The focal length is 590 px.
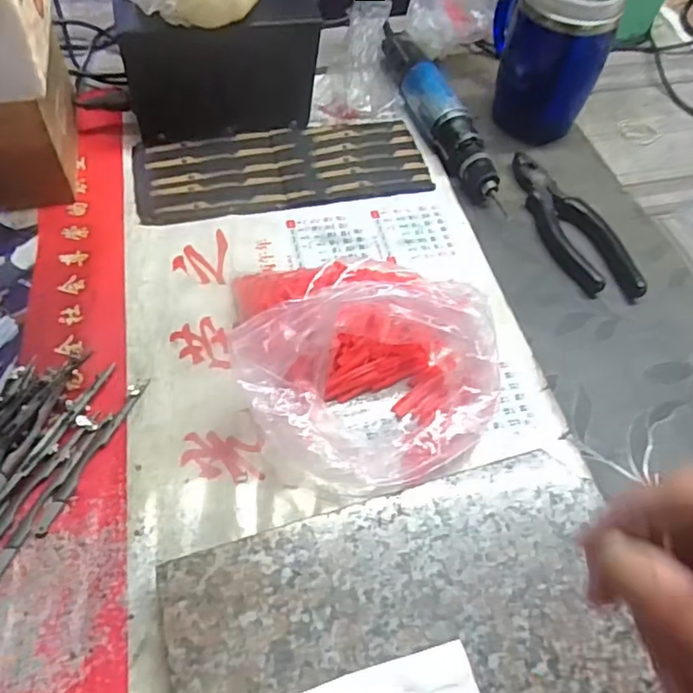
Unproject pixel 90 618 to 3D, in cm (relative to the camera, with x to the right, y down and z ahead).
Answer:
(-13.1, 13.9, 30.4)

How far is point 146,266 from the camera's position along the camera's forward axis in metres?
0.446

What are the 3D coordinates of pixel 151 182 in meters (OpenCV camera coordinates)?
(-0.160, -0.135, 0.488)

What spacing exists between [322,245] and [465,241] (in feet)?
0.379

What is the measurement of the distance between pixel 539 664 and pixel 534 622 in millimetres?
18

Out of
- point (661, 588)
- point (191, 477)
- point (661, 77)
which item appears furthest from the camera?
point (661, 77)

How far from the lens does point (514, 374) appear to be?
40.8 centimetres

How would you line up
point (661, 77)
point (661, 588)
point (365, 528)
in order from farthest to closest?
point (661, 77)
point (365, 528)
point (661, 588)

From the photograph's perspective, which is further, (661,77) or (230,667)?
(661,77)

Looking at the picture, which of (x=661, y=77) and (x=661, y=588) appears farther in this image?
(x=661, y=77)

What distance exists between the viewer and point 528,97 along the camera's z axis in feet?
1.759

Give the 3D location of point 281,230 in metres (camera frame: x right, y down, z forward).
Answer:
(-0.052, -0.093, 0.476)

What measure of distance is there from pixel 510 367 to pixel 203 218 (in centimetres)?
26.5

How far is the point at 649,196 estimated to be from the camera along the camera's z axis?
531 mm

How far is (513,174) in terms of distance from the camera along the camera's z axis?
20.93 inches

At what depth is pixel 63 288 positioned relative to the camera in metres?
0.428

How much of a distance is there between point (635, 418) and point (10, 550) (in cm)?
38.6

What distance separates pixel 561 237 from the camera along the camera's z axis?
48.1cm

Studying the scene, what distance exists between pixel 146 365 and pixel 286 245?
14.5 centimetres

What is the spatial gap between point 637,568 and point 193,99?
0.488m

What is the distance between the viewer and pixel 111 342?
1.329 feet

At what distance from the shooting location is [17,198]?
47.2cm
